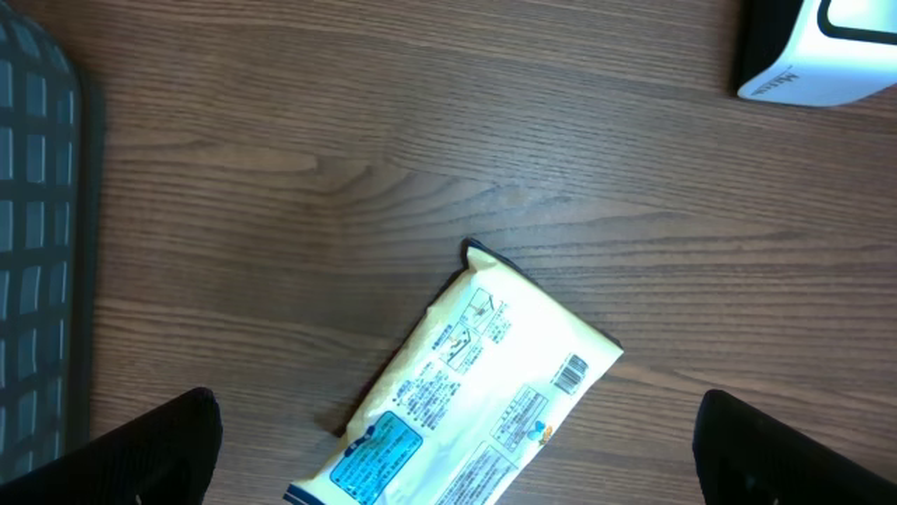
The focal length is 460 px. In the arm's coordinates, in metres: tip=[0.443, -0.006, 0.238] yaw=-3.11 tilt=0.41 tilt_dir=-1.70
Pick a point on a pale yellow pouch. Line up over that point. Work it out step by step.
Pale yellow pouch: pixel (499, 362)
Where the gripper would land: (425, 281)
Error right in the picture ≈ 0.051 m
Error up in the picture ≈ -0.054 m
Picture right, in the arm's axes = (cos(yaw), sin(yaw)) = (cos(-3.11), sin(-3.11)) = (-1.000, -0.032)
Picture up, in the arm's axes = (-sin(yaw), cos(yaw)) = (0.032, -1.000)
Move = error right * picture right + error up * picture up = 0.051 * (-1.000, -0.032) + (-0.054) * (0.032, -1.000) = (-0.053, 0.052) m
New position = tip + move = (0.443, -0.006) + (-0.053, 0.052) = (0.390, 0.046) m
Distance to move = sqrt((-0.053)^2 + 0.052^2) = 0.074 m
Lined up before the move (within 0.02 m)? 0.074 >= 0.02, so no
